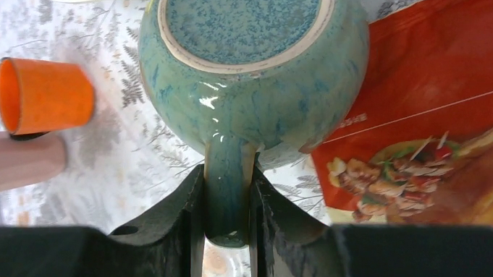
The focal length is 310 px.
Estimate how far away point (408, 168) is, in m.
0.159
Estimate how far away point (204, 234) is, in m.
0.126
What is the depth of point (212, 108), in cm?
11.8
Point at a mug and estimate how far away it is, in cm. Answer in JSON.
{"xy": [245, 50], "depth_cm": 11.8}
